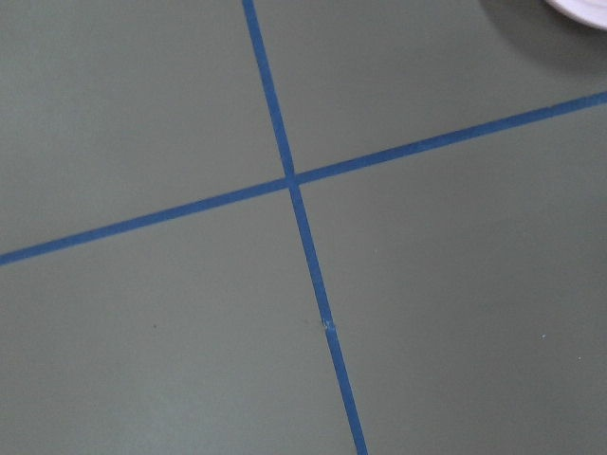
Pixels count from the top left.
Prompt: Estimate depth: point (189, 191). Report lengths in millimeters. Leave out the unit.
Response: 410

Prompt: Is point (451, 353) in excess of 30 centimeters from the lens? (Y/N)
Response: Y

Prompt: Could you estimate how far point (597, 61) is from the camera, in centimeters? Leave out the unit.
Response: 38.0

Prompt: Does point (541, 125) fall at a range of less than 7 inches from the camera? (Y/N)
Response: N

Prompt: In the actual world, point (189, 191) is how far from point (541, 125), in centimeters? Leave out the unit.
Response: 32.1

